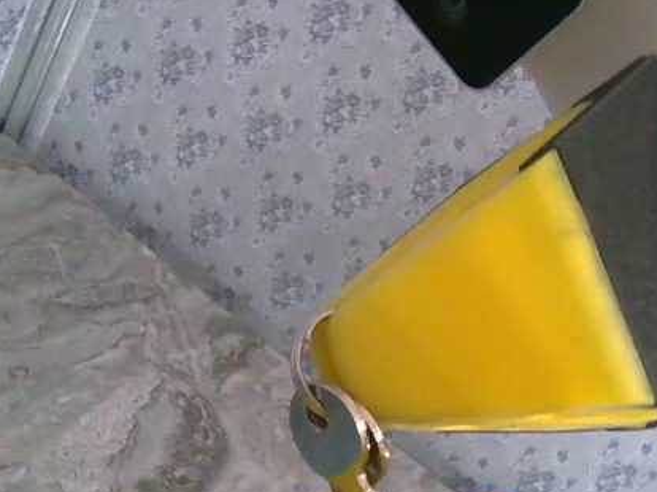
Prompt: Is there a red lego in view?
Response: No

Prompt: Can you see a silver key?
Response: Yes

